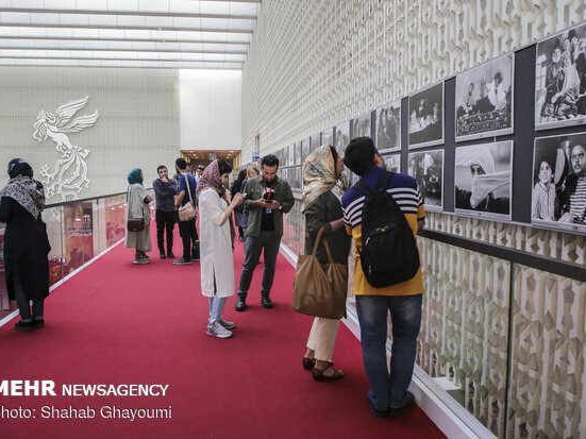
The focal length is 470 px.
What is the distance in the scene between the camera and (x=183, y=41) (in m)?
20.0

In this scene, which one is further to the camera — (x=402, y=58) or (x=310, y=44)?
(x=310, y=44)

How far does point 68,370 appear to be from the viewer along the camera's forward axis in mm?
3479

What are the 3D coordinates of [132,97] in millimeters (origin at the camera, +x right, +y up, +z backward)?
(-9125, 6955, -26604)

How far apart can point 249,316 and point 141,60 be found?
2185 centimetres

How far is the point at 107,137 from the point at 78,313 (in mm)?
23588

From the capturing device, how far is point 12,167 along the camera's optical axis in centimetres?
429

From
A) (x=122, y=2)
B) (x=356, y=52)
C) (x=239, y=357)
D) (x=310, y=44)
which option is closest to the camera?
(x=239, y=357)

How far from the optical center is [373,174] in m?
2.51

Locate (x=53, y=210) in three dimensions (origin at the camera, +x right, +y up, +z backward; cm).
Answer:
(-325, 12, -638)

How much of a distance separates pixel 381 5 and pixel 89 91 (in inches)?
1012

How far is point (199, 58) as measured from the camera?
24.3m

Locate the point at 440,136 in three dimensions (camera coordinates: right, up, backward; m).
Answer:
(0.98, 0.55, -3.06)

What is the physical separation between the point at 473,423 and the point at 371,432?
545mm

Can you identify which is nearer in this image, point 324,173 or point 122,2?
point 324,173

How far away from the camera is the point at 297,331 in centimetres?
438

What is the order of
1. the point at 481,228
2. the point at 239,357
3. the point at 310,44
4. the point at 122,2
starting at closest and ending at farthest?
the point at 481,228 → the point at 239,357 → the point at 310,44 → the point at 122,2

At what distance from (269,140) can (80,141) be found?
16640 millimetres

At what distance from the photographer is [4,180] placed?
26.4 meters

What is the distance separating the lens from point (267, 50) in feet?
47.3

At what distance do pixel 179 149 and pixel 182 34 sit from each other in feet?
26.5

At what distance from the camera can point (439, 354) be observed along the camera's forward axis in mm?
2887

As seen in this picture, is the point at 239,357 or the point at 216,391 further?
the point at 239,357
